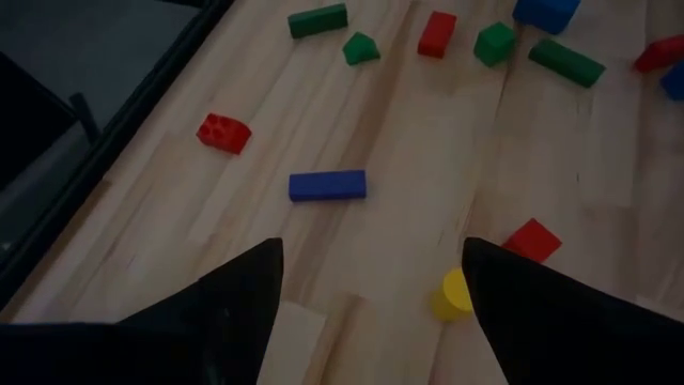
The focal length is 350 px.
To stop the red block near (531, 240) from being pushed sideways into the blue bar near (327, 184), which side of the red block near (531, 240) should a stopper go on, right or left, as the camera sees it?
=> left
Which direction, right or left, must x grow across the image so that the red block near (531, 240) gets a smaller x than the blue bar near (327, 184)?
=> left
